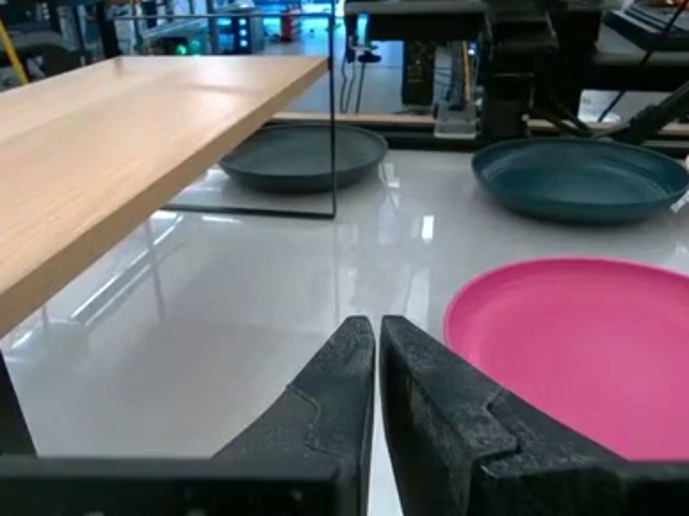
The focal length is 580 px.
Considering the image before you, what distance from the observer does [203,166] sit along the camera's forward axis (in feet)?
0.890

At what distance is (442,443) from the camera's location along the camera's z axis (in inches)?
2.70

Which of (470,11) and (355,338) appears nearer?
(355,338)

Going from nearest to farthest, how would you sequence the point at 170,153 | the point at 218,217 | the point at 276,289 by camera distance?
the point at 170,153
the point at 276,289
the point at 218,217

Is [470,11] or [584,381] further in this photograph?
[470,11]

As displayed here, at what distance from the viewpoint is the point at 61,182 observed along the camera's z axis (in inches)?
8.99

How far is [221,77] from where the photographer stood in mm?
412

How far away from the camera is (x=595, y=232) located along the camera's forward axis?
0.496 m

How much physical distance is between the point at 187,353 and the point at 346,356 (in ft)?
0.968

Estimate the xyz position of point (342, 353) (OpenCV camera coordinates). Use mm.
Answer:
(0, 14, 88)

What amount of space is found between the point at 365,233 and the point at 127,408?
256mm

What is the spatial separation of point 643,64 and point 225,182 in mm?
721

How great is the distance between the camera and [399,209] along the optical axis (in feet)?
1.800

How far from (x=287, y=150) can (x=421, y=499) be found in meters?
0.638

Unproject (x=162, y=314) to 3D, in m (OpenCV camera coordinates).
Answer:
(-0.128, 0.039, 0.401)

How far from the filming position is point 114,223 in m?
0.203

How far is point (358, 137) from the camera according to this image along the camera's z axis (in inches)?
26.96

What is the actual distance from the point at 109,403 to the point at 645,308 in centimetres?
33.8

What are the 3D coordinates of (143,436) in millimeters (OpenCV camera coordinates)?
(-104, 92, 294)

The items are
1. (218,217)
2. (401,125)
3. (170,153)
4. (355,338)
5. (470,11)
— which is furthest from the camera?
(470,11)

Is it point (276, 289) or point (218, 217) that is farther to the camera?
point (218, 217)

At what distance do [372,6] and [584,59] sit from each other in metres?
0.377

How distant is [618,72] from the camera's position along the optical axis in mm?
952
